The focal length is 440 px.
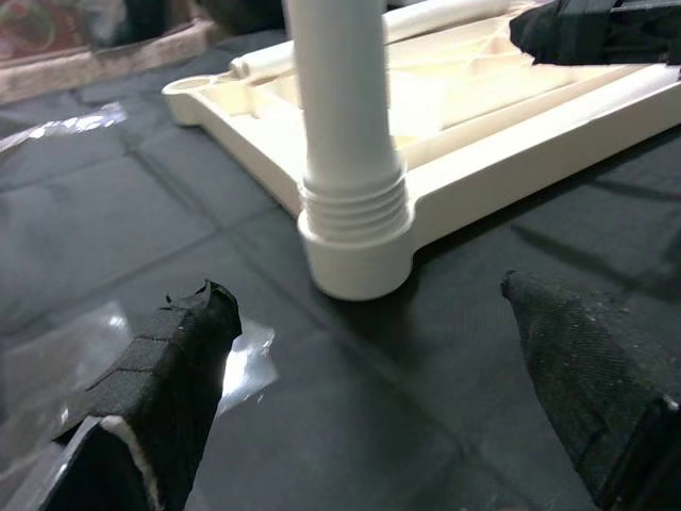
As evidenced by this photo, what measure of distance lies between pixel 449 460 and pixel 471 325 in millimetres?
65

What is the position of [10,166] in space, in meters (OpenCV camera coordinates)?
(-0.326, -0.089, 0.421)

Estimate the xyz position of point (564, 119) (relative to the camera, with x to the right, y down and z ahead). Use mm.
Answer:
(135, -85, 266)

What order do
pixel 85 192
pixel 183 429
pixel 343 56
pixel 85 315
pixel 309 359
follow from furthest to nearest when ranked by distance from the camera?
pixel 85 192 > pixel 85 315 > pixel 309 359 > pixel 343 56 > pixel 183 429

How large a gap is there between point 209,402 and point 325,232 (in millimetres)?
119

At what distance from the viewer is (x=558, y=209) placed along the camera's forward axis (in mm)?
259

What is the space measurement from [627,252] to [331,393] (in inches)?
6.61

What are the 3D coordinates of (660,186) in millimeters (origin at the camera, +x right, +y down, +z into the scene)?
(192, -43, 263)

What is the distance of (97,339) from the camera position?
0.222 m

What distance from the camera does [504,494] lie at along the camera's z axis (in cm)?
14.2

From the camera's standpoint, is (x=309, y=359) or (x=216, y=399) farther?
(x=309, y=359)

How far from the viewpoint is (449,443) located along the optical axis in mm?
157

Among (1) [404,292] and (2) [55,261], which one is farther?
(2) [55,261]

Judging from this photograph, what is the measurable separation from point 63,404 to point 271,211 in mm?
163

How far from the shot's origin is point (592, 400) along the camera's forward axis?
7.1 centimetres

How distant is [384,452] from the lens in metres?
0.157

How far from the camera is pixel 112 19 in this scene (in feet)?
2.985

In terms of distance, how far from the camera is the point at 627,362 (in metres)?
0.064

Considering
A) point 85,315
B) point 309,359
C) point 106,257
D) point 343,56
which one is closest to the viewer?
point 343,56

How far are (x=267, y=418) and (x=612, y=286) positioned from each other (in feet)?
0.557

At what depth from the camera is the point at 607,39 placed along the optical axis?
0.229 meters

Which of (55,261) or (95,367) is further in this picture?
(55,261)

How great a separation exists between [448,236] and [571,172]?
0.316ft
